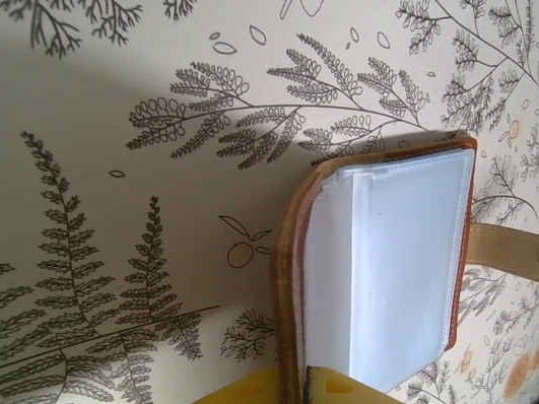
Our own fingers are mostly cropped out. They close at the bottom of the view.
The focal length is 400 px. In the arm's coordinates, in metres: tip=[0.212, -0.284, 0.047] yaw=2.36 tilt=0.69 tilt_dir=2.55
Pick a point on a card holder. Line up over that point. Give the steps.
Card holder: pixel (395, 255)
Where the gripper would land: (223, 331)
Offset right in the picture ≈ 0.070 m
Offset up in the picture ≈ 0.009 m
Picture right, in the arm's axes = (cos(yaw), sin(yaw)) = (cos(2.36), sin(2.36)) = (-0.710, 0.704)
Picture up, in the arm's axes = (-sin(yaw), cos(yaw)) = (-0.704, -0.710)
Move = offset right × picture right + offset up × picture up = 0.070 × (-0.710, 0.704) + 0.009 × (-0.704, -0.710) = (-0.056, 0.043) m
New position = tip + move = (0.212, -0.284) + (-0.056, 0.043) = (0.156, -0.241) m
Distance to move = √((-0.056)² + 0.043²) = 0.071 m
Lined up before moving (within 0.02 m)? 0.071 ≥ 0.02, so no
